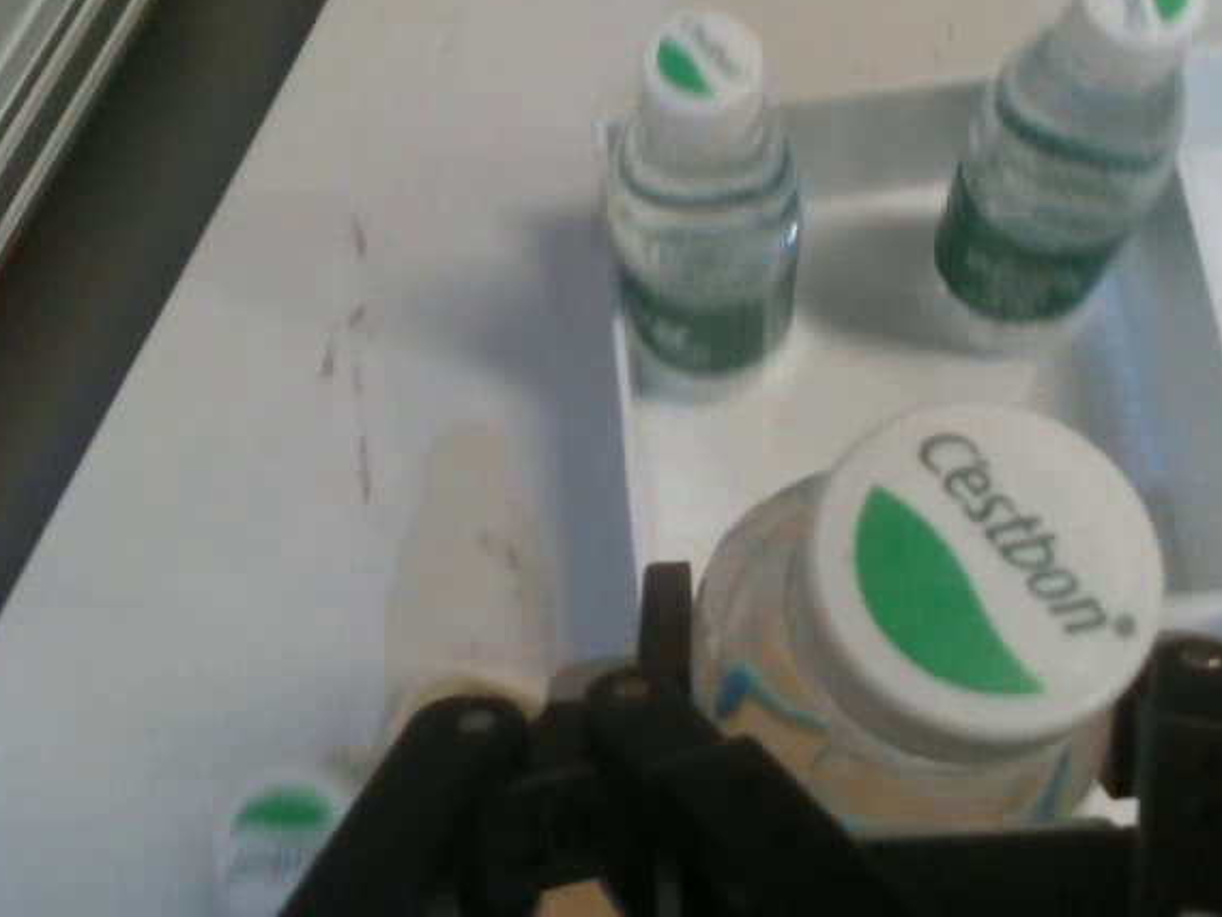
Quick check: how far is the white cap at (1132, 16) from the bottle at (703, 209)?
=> 122 millimetres
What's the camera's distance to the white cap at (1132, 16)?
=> 338 millimetres
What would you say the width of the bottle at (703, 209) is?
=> 56 millimetres
